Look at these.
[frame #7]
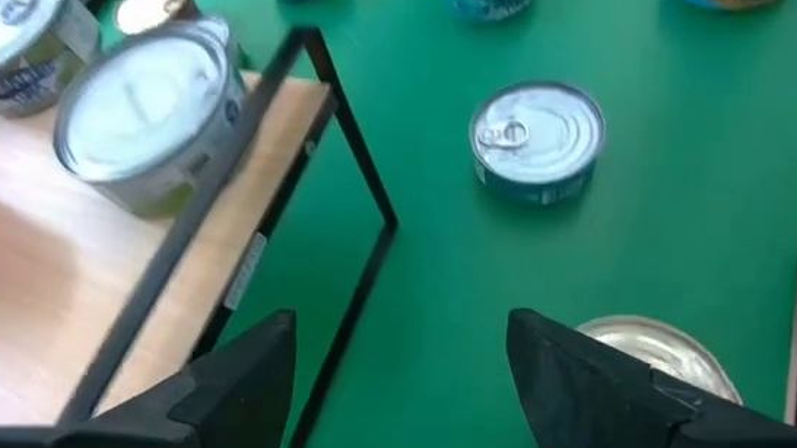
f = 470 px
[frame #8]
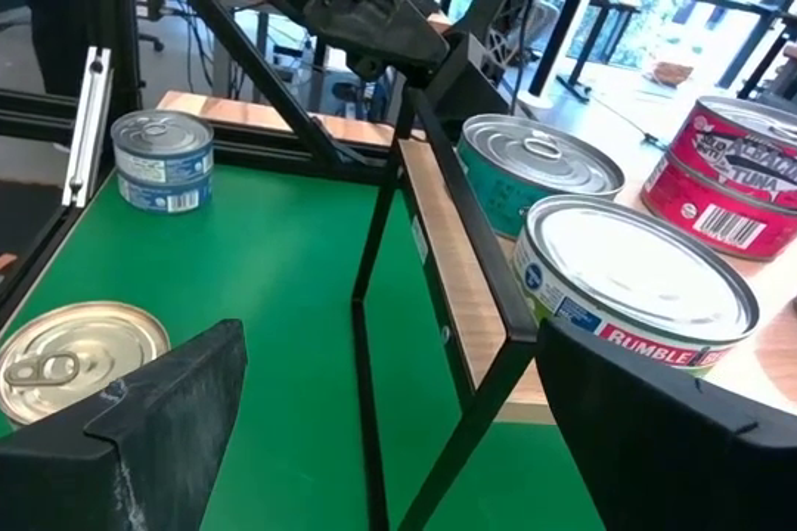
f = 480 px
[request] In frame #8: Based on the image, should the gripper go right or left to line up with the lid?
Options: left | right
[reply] left
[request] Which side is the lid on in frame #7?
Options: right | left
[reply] right
